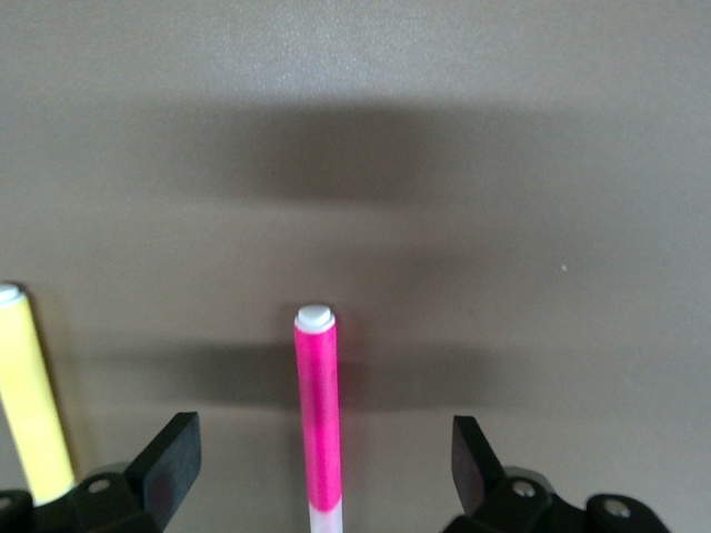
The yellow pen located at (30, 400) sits 124 millimetres from the gripper's fingertips.
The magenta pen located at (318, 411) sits 13 millimetres from the gripper's fingertips.
